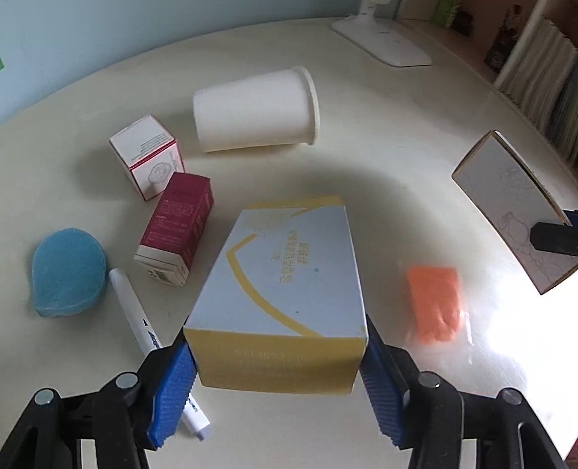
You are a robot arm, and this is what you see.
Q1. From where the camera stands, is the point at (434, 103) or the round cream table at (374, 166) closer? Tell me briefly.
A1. The round cream table at (374, 166) is the nearer one.

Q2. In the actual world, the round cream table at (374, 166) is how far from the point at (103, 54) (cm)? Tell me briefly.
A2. I'd say 37.5 cm.

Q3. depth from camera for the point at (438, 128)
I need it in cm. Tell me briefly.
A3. 29.6 cm.

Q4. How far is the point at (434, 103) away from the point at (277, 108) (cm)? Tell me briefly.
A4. The distance is about 24.4 cm.

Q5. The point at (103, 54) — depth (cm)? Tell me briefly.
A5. It's 29.4 cm away.

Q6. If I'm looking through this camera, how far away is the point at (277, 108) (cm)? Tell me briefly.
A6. Roughly 19.7 cm.

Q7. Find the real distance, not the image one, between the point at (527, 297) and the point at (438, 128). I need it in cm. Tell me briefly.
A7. Looks like 20.4 cm.

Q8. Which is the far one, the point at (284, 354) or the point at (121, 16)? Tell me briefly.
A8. That's the point at (121, 16).

